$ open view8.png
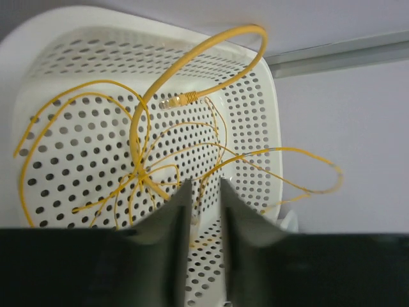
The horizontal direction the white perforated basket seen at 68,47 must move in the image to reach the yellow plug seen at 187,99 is right.
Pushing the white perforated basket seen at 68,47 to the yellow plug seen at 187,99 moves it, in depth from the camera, farther
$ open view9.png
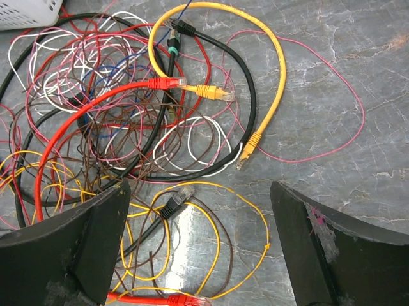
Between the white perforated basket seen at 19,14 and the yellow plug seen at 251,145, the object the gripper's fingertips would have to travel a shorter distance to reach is the yellow plug.
